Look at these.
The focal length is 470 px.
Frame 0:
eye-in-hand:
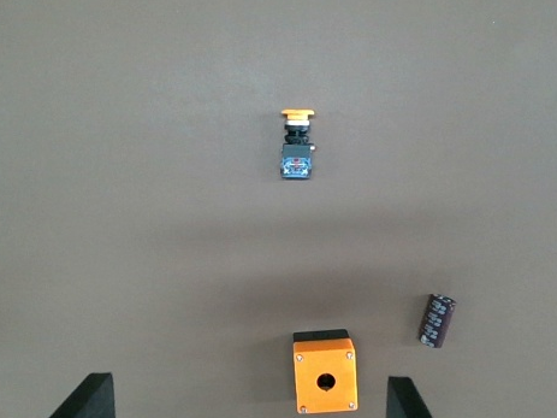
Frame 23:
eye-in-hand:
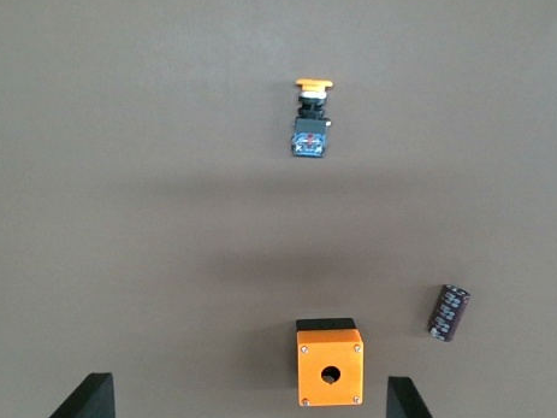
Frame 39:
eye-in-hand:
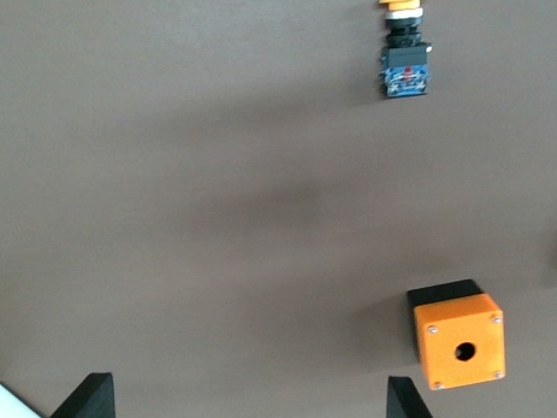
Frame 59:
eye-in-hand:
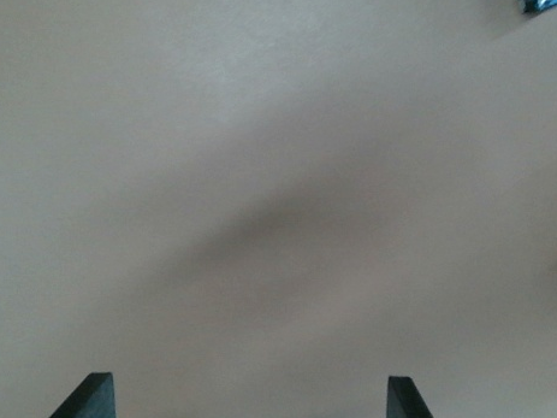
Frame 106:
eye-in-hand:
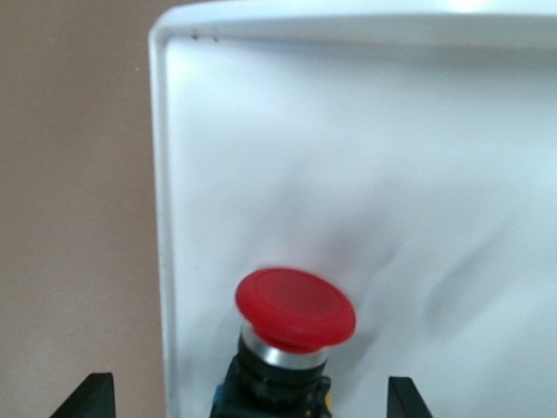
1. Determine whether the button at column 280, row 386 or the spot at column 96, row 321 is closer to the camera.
The button at column 280, row 386, I think.
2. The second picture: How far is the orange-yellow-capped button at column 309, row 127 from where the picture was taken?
Depth: 49.1 cm.
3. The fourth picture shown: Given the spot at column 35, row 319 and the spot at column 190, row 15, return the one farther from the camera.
The more distant is the spot at column 35, row 319.
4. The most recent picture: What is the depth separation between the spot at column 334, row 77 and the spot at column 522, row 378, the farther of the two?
My estimate is 2.6 cm.
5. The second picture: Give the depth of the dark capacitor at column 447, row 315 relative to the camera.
About 54.2 cm from the camera.
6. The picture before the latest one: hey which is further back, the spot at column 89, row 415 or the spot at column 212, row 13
The spot at column 212, row 13 is the farther one.
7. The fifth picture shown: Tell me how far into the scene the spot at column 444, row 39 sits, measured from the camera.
Somewhere near 11.4 cm.
